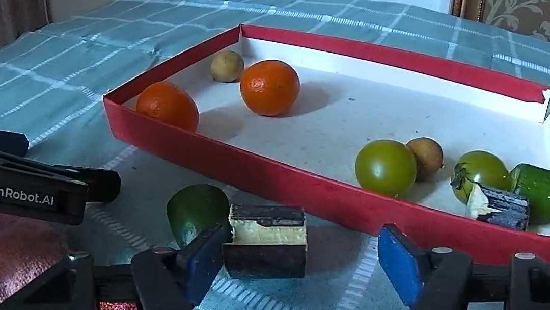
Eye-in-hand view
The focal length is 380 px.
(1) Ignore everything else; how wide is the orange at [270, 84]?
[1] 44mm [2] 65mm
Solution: 1
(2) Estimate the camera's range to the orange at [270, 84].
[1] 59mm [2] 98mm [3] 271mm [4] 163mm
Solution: 3
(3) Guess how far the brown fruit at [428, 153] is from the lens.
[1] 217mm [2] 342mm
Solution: 1
